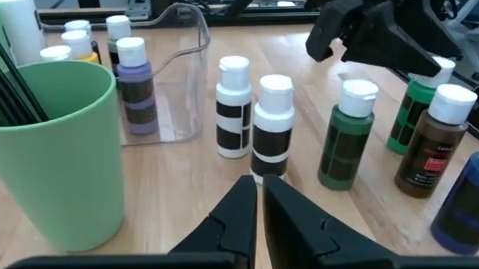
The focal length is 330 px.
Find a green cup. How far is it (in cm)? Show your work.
Pixel: (55, 160)
Opposite edges: (7, 187), (118, 107)
Apparent size = sqrt((118 - 7)^2 + (187 - 107)^2) = 137 px
True size ≈ 8.2 cm
Depth = focal length * true size / apparent size = 330 * 8.2 / 137 = 19.8 cm
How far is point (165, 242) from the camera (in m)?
0.250
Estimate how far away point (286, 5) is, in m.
0.737
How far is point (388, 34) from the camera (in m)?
0.277
